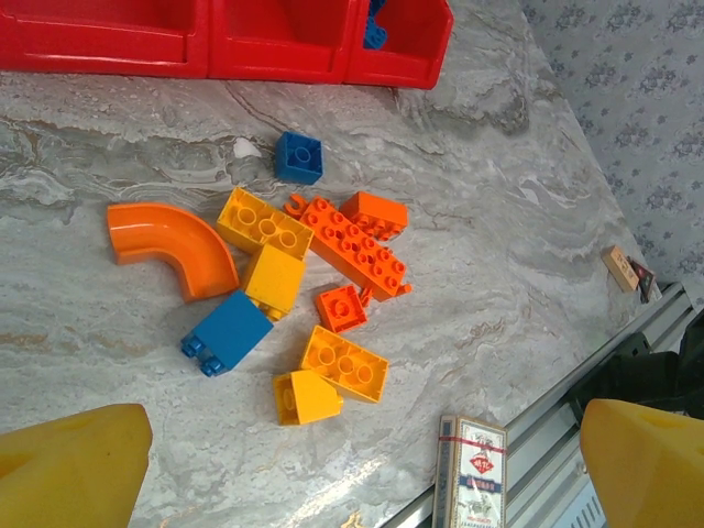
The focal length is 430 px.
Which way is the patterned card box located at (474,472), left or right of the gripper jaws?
Pretty sure it's right.

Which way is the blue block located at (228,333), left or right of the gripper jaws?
Pretty sure it's left.

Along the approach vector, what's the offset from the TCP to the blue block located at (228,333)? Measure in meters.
0.138m.

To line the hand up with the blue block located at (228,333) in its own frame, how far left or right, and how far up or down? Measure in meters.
The gripper should go 0.078m left and 0.072m down.

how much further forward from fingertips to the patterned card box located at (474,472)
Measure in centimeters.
16.0cm forward.

